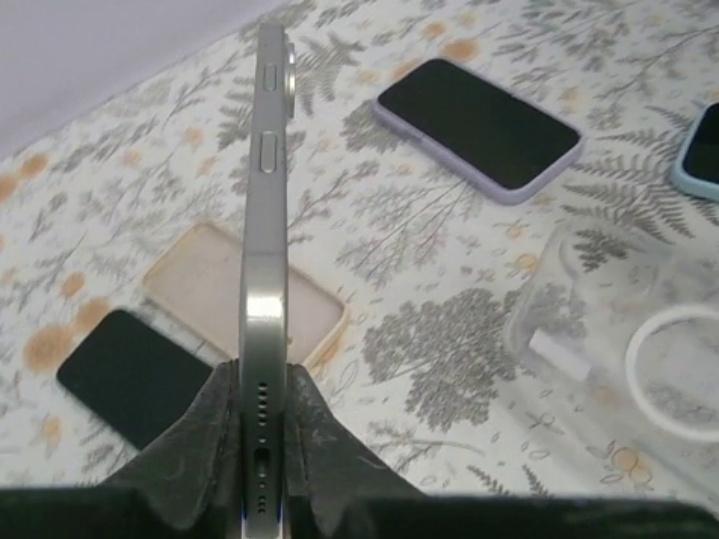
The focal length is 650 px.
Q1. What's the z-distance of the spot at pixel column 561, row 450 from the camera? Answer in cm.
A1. 35.3cm

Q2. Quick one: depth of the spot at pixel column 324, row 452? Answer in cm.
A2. 9.0cm

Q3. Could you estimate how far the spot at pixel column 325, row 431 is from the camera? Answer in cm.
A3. 9.9cm

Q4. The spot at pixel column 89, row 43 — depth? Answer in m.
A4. 0.588m

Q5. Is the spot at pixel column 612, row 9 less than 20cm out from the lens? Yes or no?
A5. no

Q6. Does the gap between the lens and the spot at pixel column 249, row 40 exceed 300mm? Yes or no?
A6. yes

